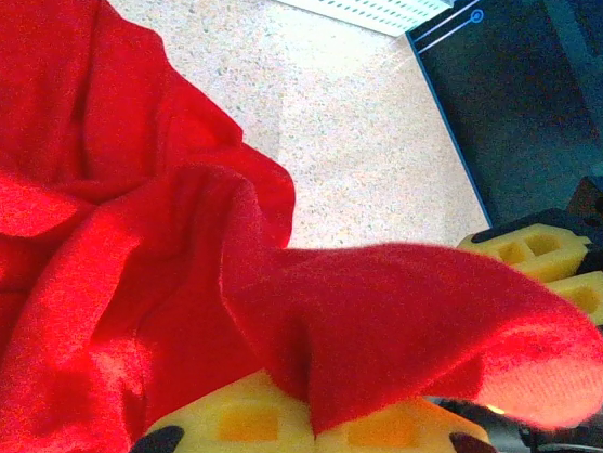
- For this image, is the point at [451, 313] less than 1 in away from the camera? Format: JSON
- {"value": false}
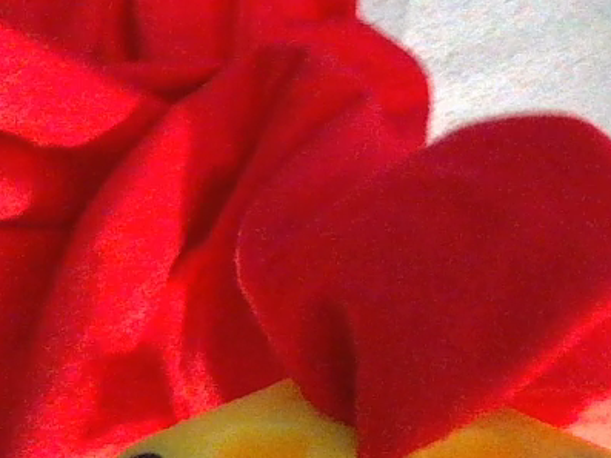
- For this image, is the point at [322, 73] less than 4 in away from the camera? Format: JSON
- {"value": false}
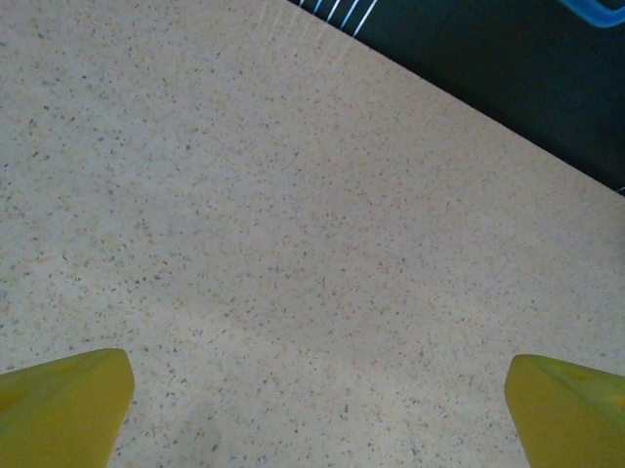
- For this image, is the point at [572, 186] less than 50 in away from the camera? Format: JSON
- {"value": true}
